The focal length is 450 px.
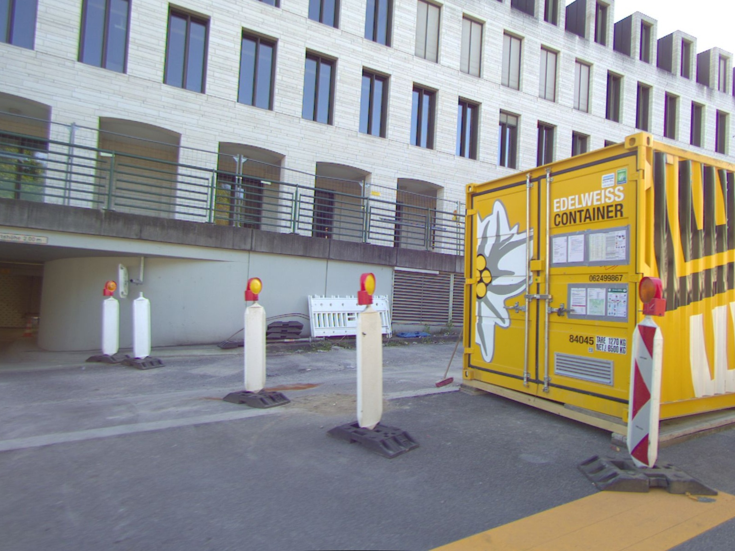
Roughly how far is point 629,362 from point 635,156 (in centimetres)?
187

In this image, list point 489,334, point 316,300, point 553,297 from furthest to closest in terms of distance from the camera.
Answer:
point 316,300, point 489,334, point 553,297

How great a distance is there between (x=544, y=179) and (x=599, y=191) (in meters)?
0.69

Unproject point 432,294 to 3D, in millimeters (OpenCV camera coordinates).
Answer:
(1858, 533, 13038)

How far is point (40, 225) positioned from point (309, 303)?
5.66 metres

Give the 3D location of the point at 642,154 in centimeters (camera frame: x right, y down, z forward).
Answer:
(259, -109, 432)

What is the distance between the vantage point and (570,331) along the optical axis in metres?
4.85

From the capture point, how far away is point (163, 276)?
9879 mm

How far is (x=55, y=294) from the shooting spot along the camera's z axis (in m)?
10.4

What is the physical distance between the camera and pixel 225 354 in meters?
9.30

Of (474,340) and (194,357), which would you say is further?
(194,357)

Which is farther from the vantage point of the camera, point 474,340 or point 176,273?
point 176,273

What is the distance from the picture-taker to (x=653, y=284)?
4330mm

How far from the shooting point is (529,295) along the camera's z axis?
535 centimetres

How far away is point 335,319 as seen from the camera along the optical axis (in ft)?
36.9

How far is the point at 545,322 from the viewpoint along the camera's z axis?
16.8 ft

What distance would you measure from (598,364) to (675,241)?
1408 mm

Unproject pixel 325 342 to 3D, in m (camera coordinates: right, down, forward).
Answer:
(-0.98, 1.51, 10.59)

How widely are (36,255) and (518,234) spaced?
35.5ft

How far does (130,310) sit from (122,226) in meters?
1.99

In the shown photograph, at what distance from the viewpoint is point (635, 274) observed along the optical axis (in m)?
4.21

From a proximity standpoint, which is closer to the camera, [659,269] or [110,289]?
[659,269]

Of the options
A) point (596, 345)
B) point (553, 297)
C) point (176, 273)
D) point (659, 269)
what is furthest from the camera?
point (176, 273)
